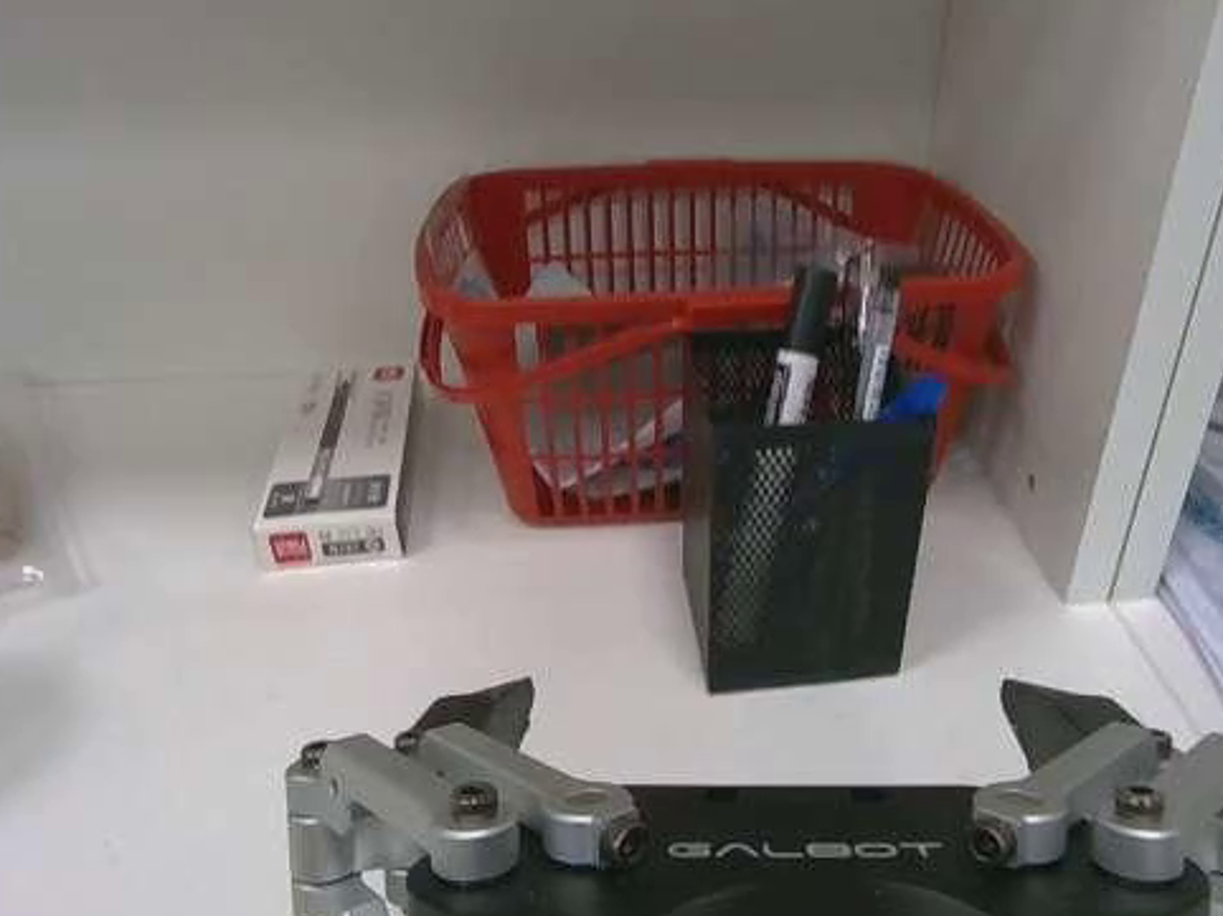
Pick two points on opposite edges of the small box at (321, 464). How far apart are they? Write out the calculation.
Physical size ≈ 6.1 cm
Endpoints: (272, 461), (406, 471)
Apparent size = √((406 - 272)² + (471 - 461)²) = 134 px
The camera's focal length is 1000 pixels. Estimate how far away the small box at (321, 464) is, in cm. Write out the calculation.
Depth = focal length · physical size / apparent size = 1000 · 6.1 / 134 = 45.5 cm
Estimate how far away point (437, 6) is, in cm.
47.4
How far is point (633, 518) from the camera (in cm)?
42.4
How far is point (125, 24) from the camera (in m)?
0.465
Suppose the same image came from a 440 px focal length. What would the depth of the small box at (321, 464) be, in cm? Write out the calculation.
Depth = focal length · physical size / apparent size = 440 · 6.1 / 134 = 20.0 cm
